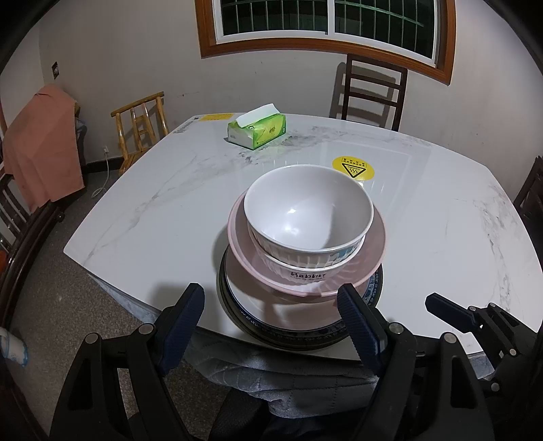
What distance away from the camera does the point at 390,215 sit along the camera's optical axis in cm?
32.5

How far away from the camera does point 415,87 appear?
30.96 inches

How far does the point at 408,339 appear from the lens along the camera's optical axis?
0.204 feet

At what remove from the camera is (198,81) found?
1.03 m

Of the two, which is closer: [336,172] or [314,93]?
[336,172]

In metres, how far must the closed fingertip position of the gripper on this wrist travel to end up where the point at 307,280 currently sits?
0.06

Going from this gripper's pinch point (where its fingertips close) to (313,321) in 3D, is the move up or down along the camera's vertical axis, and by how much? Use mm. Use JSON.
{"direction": "down", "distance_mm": 55}

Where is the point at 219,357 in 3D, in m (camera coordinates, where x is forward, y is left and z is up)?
(0.240, 0.070, -0.171)

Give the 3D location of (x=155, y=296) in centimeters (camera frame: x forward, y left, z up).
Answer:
(24.7, 15.9, -9.1)

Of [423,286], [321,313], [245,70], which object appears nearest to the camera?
[321,313]

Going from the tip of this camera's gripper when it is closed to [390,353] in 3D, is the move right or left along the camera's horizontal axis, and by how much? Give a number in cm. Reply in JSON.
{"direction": "right", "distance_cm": 4.7}

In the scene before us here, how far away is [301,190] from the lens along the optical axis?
0.729 ft

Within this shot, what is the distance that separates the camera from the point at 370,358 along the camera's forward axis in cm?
6.7

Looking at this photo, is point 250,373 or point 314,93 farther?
point 314,93

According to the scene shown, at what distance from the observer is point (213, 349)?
24.5cm

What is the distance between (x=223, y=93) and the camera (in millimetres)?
1084

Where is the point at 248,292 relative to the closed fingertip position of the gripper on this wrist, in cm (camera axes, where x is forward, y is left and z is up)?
(8.1, 2.2, -3.0)

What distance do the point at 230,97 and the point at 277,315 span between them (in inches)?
51.81

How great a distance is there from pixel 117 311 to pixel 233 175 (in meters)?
0.95

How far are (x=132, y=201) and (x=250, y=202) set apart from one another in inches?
13.87

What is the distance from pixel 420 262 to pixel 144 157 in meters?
0.73

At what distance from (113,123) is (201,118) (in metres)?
1.43

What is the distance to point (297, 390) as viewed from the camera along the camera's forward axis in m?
0.20

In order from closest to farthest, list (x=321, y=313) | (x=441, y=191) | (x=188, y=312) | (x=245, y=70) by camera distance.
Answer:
(x=188, y=312), (x=321, y=313), (x=441, y=191), (x=245, y=70)

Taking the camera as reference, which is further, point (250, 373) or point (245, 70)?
point (245, 70)

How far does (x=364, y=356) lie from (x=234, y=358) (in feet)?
0.72

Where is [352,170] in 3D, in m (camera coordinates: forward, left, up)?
(0.415, -0.178, 0.132)
